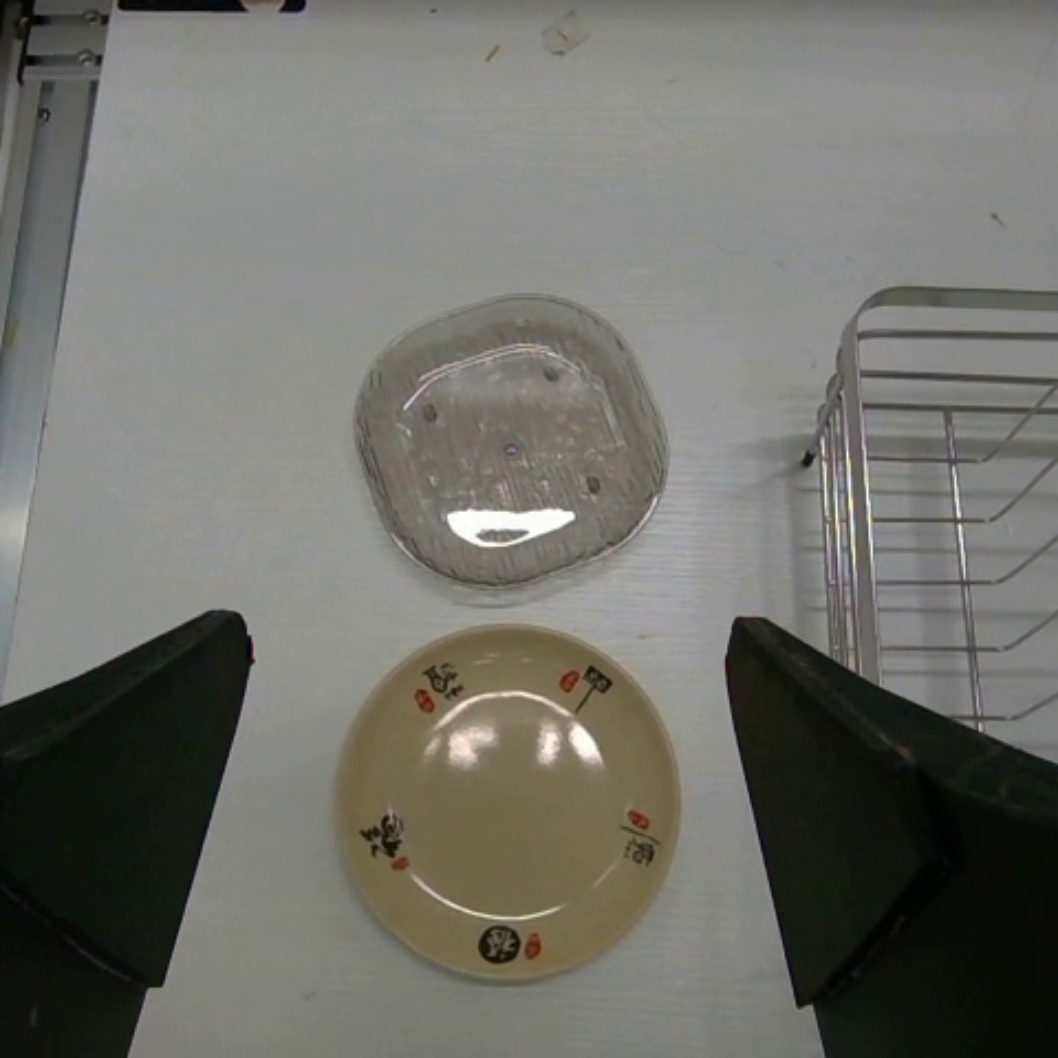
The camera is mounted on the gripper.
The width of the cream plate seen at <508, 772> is 153 mm.
